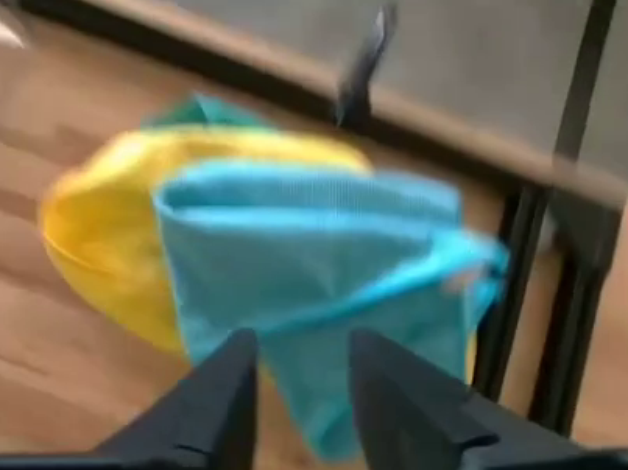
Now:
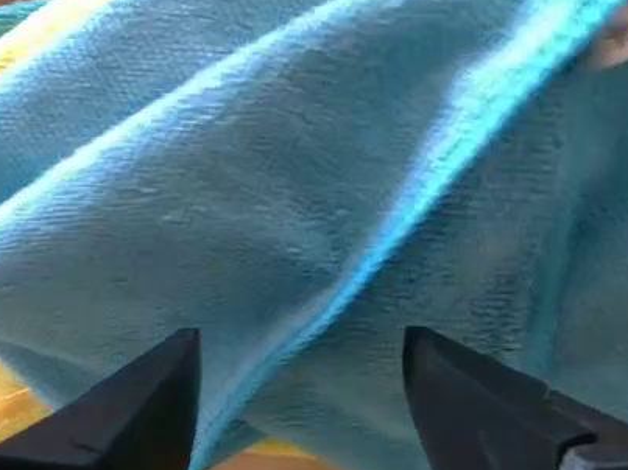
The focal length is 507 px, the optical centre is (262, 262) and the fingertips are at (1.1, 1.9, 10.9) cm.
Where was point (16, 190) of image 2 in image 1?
[243, 206]
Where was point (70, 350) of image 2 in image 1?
[209, 273]
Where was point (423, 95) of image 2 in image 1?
[389, 262]
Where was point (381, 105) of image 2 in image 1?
[377, 258]
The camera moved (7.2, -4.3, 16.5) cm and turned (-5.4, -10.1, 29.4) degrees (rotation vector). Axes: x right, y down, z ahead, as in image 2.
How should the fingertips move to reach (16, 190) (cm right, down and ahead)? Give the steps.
Same point in image 1: (243, 206)
Lens distortion: small
Corrected for the turn = (243, 206) rotated by (5.4, 10.1, -29.4) degrees = (291, 153)
Disparity in x = 291 - 16 = 275 px
Pixels from centre = 291 - 262 = 29 px
Depth = (focal length * move right - pixels from centre * move ahead) / disparity = (507 * 7.2 - 29 * 16.5) / 275 = (3650.4 - 478.5) / 275 = 3171.9 / 275 = 11.5 cm
Right of the camera = (x - centre x) * depth / focal length = (16 - 262) * 11.5 / 507 = -5.6 cm
Down from the camera = (y - centre y) * depth / focal length = (190 - 262) * 11.5 / 507 = -1.6 cm
Offset = (right, down, depth) - fingertips = (-5.6, -1.6, 11.5) - (1.1, 1.9, 10.9) = (-6.7, -3.5, 0.6) cm
Is that point where the fingertips would close? no
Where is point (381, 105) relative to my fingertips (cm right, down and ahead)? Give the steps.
Same point in image 1: (377, 258)
Lens distortion: small
Corrected for the turn = (377, 258) rotated by (5.4, 10.1, -29.4) degrees = (443, 127)
Disparity in x = 443 - 381 = 62 px
Pixels from centre = 443 - 262 = 181 px
Depth = (focal length * move right - pixels from centre * move ahead) / disparity = (507 * 7.2 - 181 * 16.5) / 62 = (3650.4 - 2986.5) / 62 = 663.9 / 62 = 10.7 cm
Right of the camera = (x - centre x) * depth / focal length = (381 - 262) * 10.7 / 507 = 2.5 cm
Down from the camera = (y - centre y) * depth / focal length = (105 - 262) * 10.7 / 507 = -3.3 cm
Offset = (right, down, depth) - fingertips = (2.5, -3.3, 10.7) - (1.1, 1.9, 10.9) = (1.4, -5.2, -0.2) cm
Is that point where the fingertips would close? no
